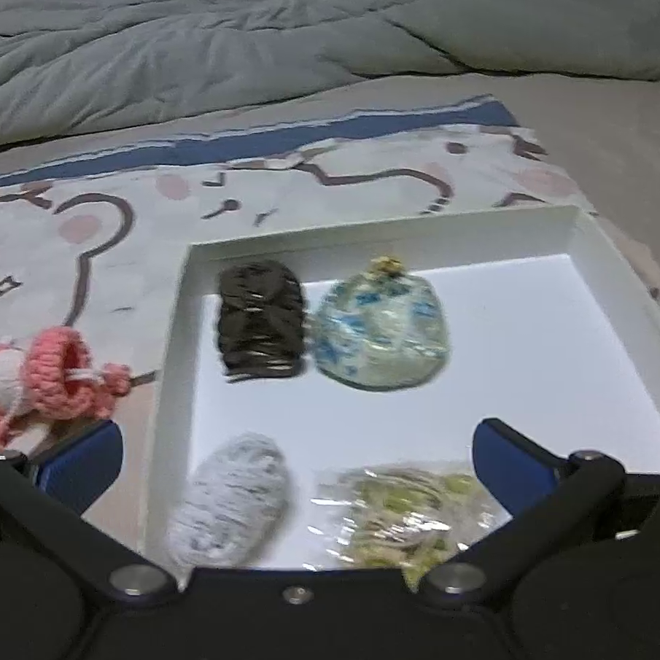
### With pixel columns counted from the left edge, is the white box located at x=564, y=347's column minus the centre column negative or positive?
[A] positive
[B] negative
A

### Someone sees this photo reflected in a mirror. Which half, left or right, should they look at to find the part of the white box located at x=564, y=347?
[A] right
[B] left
B

